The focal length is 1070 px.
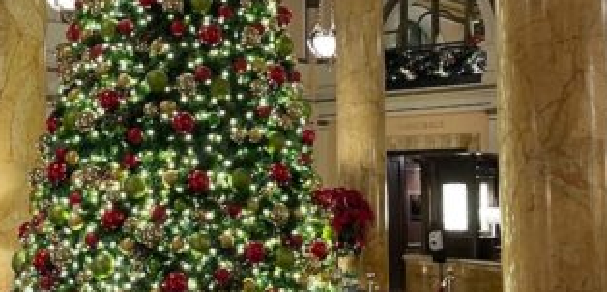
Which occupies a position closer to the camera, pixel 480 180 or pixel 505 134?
pixel 505 134

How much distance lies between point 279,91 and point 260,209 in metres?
0.53

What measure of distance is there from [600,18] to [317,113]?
44.7 ft

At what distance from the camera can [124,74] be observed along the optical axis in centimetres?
451

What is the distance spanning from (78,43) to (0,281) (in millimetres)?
3735

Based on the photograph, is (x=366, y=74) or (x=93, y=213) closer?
(x=93, y=213)

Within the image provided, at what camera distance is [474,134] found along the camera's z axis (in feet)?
54.6

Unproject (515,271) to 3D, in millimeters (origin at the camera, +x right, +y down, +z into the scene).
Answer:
(934, 554, 4830)

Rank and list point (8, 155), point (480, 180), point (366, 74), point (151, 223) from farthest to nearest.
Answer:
point (480, 180), point (366, 74), point (8, 155), point (151, 223)

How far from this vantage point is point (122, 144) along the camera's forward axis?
15.0 feet

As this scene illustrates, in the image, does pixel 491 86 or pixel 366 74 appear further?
pixel 491 86

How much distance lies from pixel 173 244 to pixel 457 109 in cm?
1288

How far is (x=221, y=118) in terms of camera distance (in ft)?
14.9

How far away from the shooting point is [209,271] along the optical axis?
4.48 m

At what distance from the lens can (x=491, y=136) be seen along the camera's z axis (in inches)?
643

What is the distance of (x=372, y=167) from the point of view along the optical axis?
453 inches

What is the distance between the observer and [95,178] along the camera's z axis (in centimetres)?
450

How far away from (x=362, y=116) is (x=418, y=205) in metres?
7.76

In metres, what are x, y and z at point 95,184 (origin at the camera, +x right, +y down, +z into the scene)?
(-0.88, 0.16, 4.50)

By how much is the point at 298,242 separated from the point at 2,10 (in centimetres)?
425

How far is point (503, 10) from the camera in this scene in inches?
197

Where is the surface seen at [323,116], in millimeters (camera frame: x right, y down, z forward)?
(341, -500, 18360)

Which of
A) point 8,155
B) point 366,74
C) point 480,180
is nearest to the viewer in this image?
point 8,155
